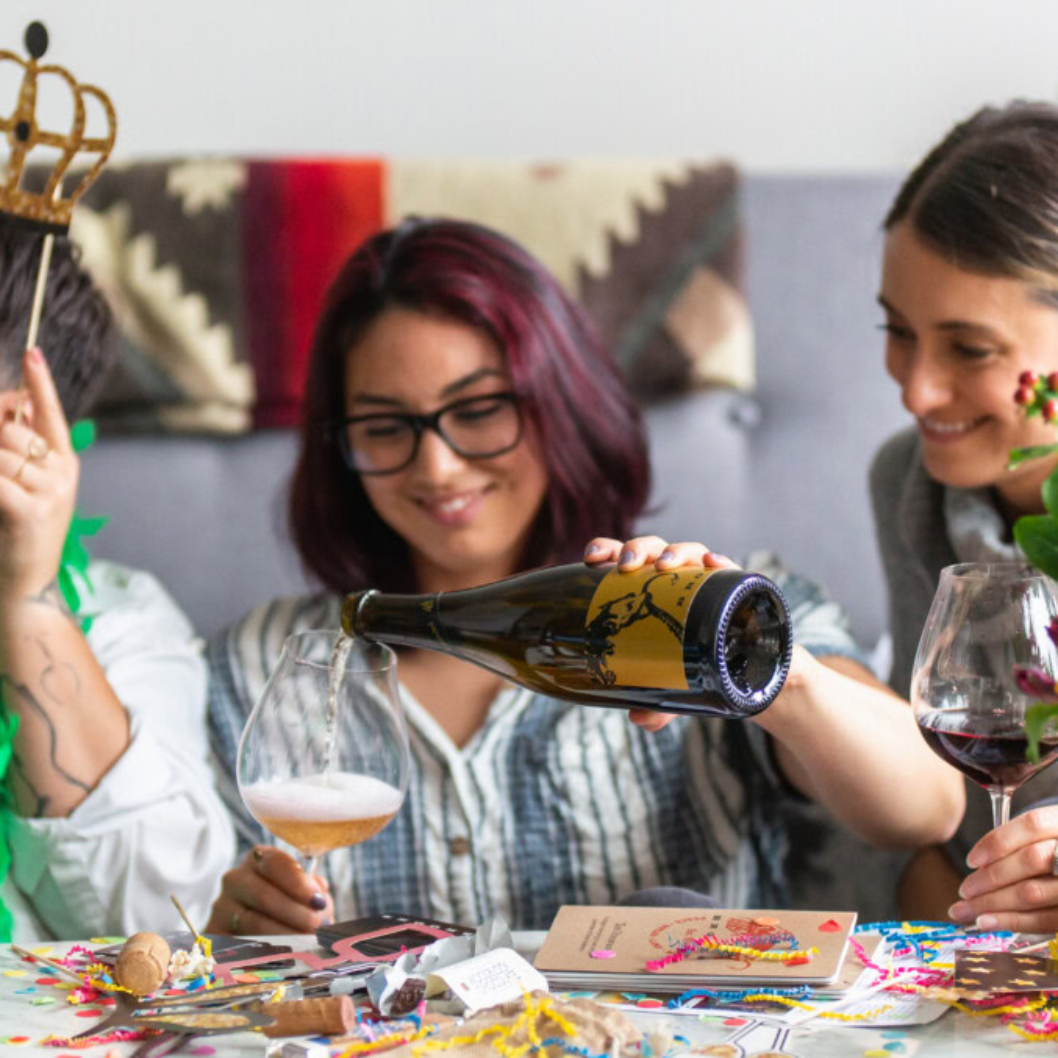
the printed card on table near (x=694, y=949) major axis length:
19 cm
camera-to-striped kilim blanket distance:
279 cm
